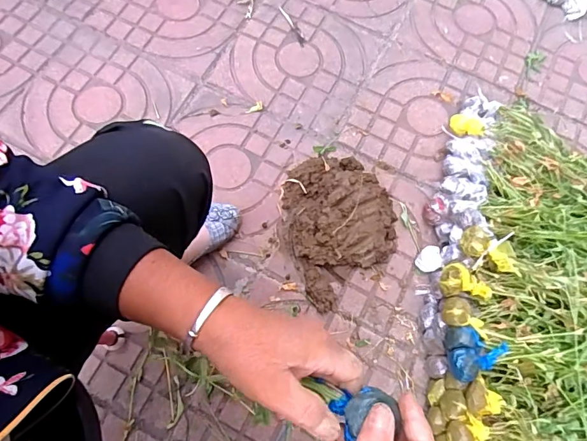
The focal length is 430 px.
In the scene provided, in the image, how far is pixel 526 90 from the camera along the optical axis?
3.063ft

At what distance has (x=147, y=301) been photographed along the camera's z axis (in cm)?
28.4

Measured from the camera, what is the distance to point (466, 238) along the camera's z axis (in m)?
0.71

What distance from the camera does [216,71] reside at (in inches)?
35.92

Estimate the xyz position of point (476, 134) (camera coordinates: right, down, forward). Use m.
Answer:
(0.356, -0.166, 0.831)

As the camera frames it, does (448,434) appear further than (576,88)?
No

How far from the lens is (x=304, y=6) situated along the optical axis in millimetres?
974

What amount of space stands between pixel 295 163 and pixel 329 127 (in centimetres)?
11.2

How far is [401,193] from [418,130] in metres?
0.15

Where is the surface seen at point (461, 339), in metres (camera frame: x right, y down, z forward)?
(0.259, 0.184, 0.660)

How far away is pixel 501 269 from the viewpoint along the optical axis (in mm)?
717

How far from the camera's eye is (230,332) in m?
0.28

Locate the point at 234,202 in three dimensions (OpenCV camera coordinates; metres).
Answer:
(-0.113, -0.034, 0.819)

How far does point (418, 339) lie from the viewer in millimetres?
752

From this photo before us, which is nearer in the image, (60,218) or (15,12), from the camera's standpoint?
(60,218)

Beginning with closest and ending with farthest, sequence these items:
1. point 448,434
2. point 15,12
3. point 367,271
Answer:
1. point 448,434
2. point 367,271
3. point 15,12

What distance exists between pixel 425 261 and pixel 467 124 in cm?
28.6

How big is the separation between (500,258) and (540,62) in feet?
1.72

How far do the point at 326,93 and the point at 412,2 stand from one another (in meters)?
0.33

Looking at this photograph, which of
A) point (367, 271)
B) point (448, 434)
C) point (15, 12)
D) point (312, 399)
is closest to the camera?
point (312, 399)

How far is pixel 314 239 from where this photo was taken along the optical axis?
78.2cm

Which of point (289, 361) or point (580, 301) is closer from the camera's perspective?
point (289, 361)

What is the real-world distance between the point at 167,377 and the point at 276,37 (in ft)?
2.36
